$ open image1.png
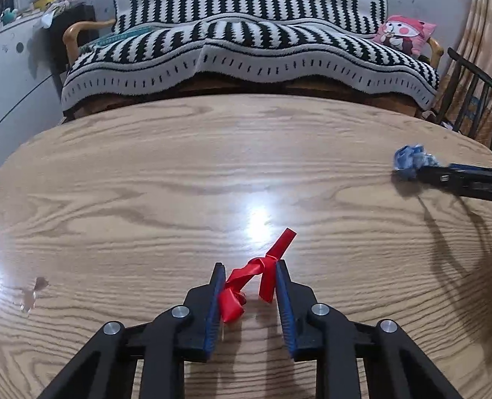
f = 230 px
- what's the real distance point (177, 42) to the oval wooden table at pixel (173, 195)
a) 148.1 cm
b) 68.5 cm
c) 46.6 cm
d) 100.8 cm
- b
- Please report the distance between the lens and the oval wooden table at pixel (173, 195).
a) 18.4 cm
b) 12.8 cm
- a
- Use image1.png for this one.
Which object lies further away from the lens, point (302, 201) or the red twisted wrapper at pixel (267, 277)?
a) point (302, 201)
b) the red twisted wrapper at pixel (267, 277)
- a
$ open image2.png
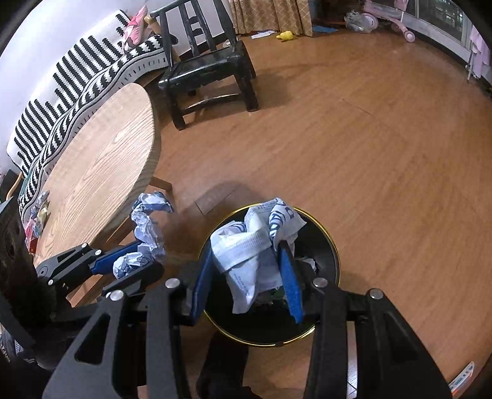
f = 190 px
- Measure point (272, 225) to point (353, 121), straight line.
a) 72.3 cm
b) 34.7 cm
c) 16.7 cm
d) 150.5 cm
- a
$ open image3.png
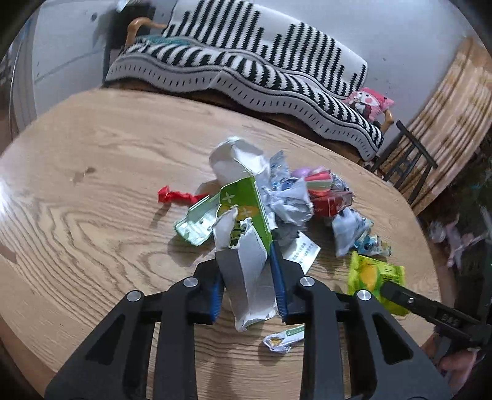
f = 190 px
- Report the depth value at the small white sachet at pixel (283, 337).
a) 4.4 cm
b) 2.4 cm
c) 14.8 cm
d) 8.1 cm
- c
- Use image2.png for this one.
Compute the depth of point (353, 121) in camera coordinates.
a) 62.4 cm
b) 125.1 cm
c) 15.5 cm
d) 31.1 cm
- a
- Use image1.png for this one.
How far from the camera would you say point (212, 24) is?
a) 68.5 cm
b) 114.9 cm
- a
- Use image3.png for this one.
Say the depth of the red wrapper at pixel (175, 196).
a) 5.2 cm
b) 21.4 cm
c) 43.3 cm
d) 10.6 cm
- b
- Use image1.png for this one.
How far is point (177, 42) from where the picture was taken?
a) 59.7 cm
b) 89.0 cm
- a
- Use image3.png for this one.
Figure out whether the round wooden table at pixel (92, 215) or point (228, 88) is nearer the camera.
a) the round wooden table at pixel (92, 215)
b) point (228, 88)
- a
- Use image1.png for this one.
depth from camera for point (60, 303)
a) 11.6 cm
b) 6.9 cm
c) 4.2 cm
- a
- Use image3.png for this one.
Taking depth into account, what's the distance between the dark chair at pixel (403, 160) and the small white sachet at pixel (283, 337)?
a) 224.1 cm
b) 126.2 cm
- b
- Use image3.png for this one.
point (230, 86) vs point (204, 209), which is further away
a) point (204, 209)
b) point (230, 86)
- b
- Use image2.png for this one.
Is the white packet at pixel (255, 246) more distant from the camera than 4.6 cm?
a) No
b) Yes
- b
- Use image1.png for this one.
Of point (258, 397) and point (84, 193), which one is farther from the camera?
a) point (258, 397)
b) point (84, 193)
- b
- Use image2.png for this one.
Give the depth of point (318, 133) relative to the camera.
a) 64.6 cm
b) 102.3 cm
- a
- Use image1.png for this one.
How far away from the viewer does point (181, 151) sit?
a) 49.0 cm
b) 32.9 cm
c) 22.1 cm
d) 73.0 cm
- c
